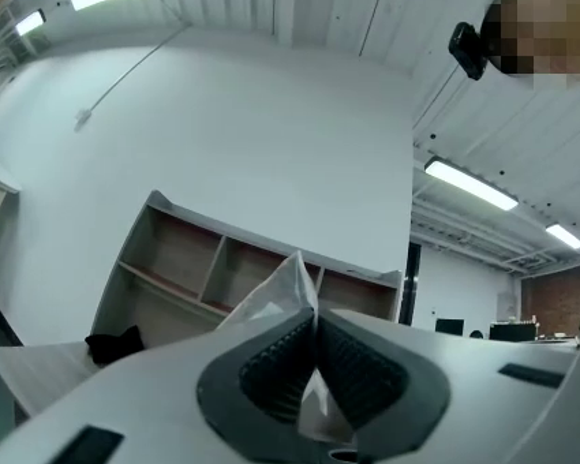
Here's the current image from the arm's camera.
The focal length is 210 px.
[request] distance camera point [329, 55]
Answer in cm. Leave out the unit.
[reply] 117.2
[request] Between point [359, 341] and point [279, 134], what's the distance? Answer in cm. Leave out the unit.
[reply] 97.7
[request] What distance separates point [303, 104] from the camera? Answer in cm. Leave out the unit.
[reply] 98.1
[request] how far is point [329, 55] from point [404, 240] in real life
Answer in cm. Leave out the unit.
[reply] 141.2
